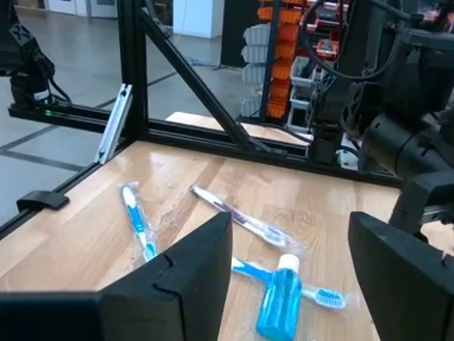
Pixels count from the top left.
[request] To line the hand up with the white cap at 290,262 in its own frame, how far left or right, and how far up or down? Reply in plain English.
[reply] In the gripper frame, pointing the fingers straight at the white cap at 290,262 calls for a shift of 0.9 in to the right and 6.6 in down.
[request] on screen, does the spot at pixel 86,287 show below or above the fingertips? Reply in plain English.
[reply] The spot at pixel 86,287 appears below the fingertips in the image.
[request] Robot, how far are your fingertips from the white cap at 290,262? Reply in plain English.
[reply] It's 10.5 in.
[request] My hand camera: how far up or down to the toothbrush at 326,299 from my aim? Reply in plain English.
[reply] That's 7.5 in down, gripper frame.
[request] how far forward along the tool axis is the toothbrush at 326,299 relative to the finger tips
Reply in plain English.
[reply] 6.9 in forward.
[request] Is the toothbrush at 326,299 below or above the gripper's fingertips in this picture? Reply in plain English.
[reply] The toothbrush at 326,299 appears below the gripper's fingertips in the picture.
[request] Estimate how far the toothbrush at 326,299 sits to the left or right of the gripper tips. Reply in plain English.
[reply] Roughly 2.3 in to the right for the toothbrush at 326,299.
